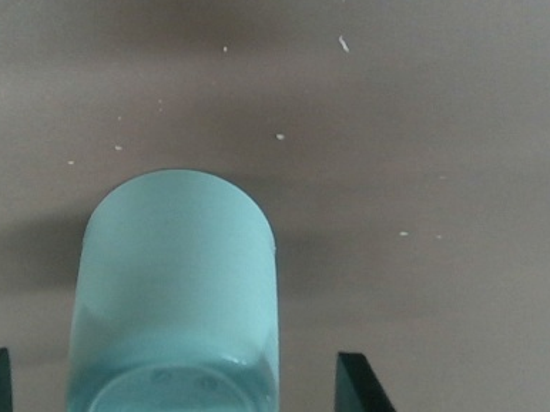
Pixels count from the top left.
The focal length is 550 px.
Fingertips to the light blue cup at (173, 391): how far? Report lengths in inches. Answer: Approx. 1.2 inches.
